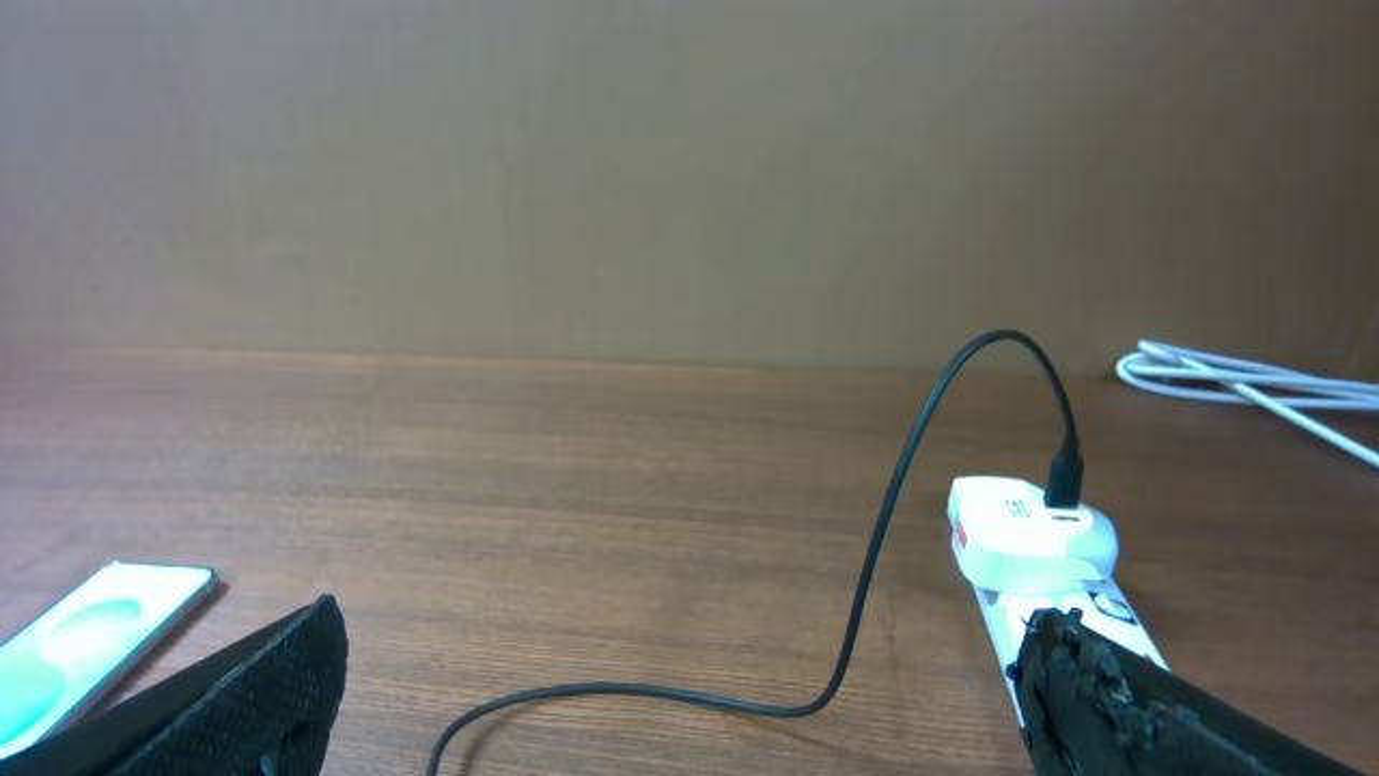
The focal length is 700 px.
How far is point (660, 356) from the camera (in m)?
0.66
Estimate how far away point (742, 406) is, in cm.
57.6
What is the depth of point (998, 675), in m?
0.32
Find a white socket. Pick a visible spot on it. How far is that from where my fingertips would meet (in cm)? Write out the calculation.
Where the fingertips would meet: at (680, 643), depth ≈ 9.5 cm
White socket: at (1035, 535), depth ≈ 32.7 cm
Ahead = object depth − fingertip depth = 32.7 − 9.5 = 23.2 cm
Right of the fingertips ≈ 16.6 cm
Down from the fingertips ≈ 3.5 cm
Total distance = √(ahead² + right² + down²) = √(23.2² + 16.6² + 3.5²) = 28.7 cm
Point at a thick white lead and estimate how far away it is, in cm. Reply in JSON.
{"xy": [1250, 386], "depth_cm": 56.5}
